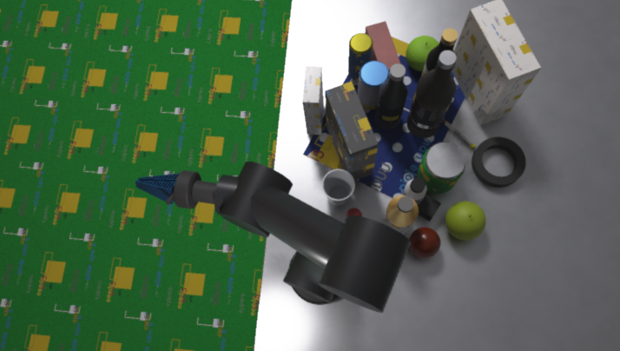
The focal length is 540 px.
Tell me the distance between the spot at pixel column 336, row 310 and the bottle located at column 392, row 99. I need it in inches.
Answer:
18.3 in
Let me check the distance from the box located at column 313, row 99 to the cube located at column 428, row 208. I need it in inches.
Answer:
13.5 in
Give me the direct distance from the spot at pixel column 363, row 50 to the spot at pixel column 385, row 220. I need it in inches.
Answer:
14.7 in
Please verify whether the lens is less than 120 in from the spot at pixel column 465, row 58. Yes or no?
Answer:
Yes
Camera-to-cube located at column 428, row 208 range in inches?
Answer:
46.6 in
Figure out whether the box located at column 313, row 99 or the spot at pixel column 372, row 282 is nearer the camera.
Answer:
The spot at pixel column 372, row 282
